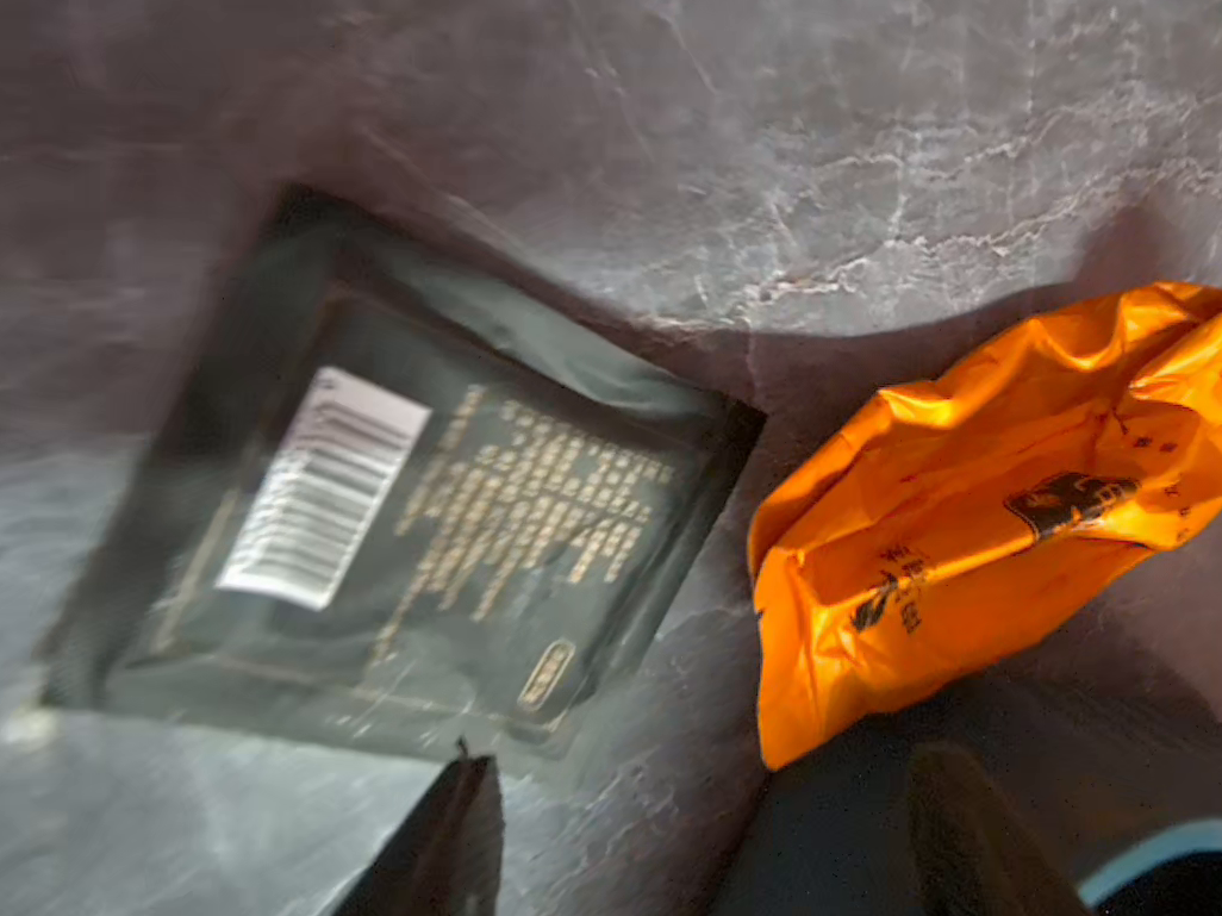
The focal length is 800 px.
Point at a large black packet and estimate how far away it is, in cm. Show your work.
Position in the image: (425, 500)
Opposite edges: (159, 433), (628, 671)
Span in the image = √((628 - 159)² + (671 - 433)²) = 526 px
True span ≈ 9.0 cm
Depth = focal length × true span / span in the image = 800 × 9.0 / 526 = 13.7 cm
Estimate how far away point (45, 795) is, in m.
0.119
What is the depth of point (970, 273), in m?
0.171
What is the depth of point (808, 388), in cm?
16.0
